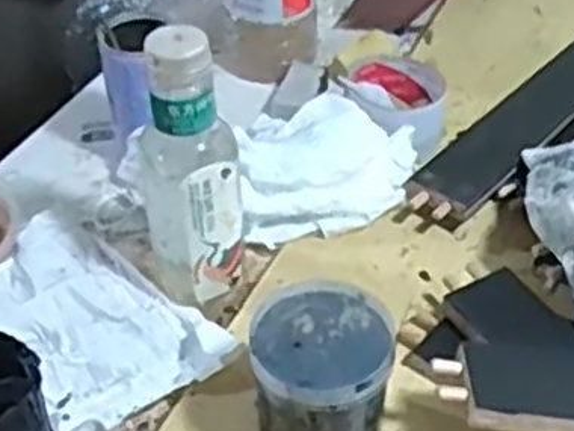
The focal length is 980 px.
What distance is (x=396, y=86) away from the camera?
843 mm

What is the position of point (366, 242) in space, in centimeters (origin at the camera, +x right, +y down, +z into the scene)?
(6.0, 2.1, 73.3)

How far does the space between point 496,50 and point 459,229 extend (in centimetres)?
28.0

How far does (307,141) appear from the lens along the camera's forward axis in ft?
2.565

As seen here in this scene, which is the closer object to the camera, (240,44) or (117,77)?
(117,77)

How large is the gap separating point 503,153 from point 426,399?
23.7 cm

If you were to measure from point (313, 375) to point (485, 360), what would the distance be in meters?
0.110

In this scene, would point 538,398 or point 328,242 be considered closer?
point 538,398

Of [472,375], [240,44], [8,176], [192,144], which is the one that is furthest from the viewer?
[240,44]

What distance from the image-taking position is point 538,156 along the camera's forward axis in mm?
757

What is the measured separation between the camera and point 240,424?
595 mm

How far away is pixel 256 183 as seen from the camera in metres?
0.758

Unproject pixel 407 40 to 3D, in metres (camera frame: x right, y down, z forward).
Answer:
(0.124, -0.180, 1.003)

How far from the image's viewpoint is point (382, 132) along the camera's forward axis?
0.762 meters

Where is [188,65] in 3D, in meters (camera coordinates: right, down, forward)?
(-0.060, -0.090, 0.596)

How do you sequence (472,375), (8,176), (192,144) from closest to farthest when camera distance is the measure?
(472,375) → (192,144) → (8,176)

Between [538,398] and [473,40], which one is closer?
[538,398]

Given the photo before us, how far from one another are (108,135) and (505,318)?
390 millimetres

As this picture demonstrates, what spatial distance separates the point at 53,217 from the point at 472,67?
1.379 feet

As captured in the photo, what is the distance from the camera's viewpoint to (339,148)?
2.507 feet

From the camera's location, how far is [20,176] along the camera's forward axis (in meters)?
0.821

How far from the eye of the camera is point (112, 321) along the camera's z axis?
68.5 centimetres

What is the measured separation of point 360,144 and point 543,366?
25.2cm
